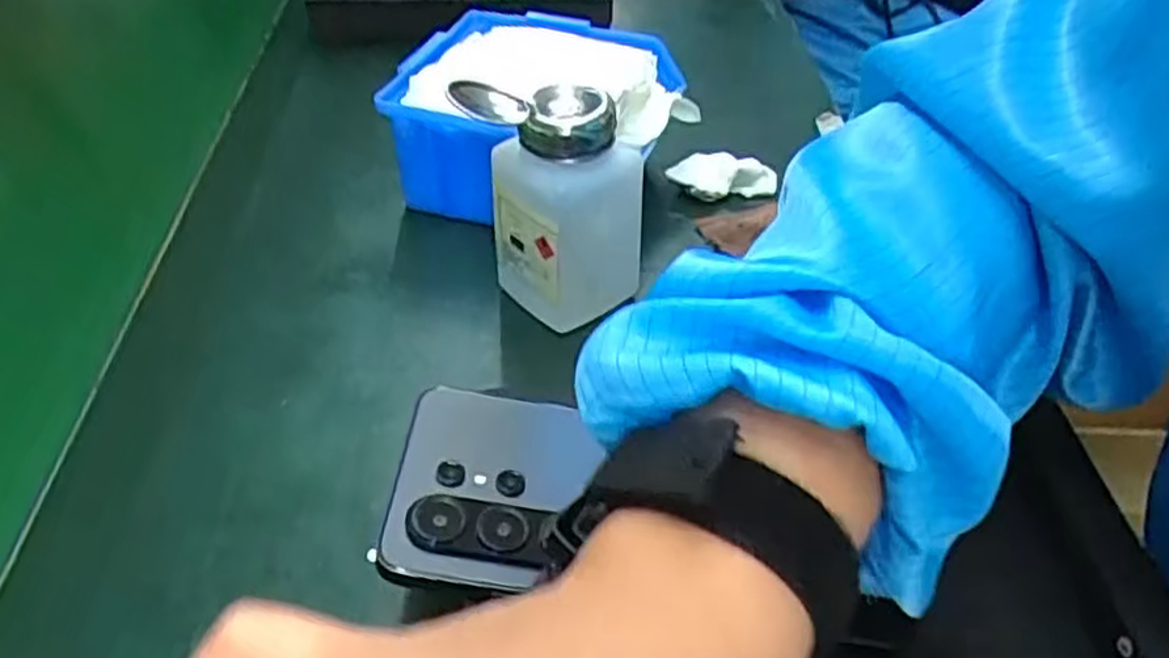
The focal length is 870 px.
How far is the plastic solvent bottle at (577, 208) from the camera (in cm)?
38.9
